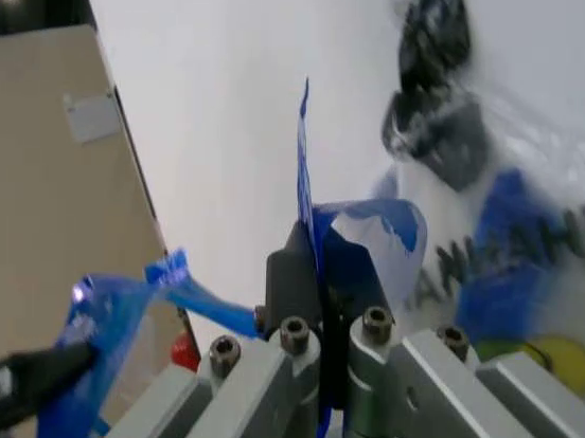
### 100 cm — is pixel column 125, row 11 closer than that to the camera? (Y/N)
Y.

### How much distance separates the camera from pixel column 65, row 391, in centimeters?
15.5

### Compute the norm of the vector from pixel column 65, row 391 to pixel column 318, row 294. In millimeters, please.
136

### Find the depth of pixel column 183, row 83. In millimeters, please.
669

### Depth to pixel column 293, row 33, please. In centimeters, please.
45.5

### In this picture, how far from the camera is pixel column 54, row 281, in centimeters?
177.7

